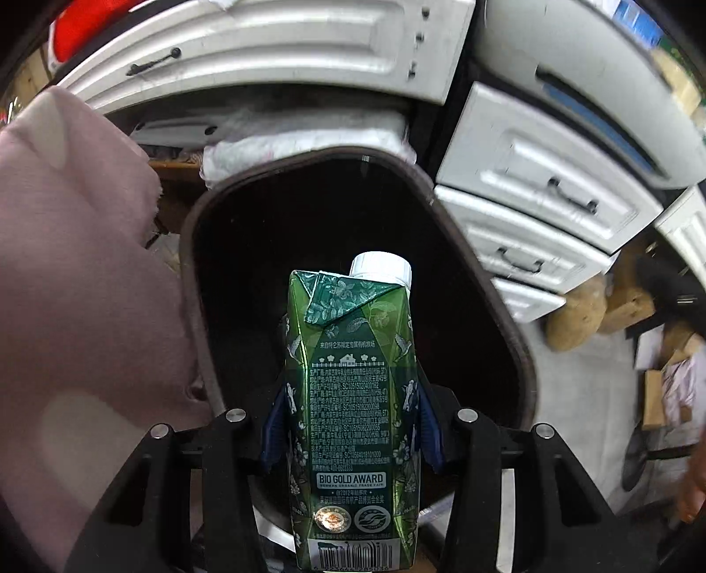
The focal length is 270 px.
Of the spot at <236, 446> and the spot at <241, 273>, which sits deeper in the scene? spot at <241, 273>
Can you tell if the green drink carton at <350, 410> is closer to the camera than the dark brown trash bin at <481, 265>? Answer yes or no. Yes
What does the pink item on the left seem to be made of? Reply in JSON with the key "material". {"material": "fabric"}
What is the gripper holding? a green drink carton
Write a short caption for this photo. A gripper holds a green drink carton with a white cap over a dark open bin, with white drawers nearby.
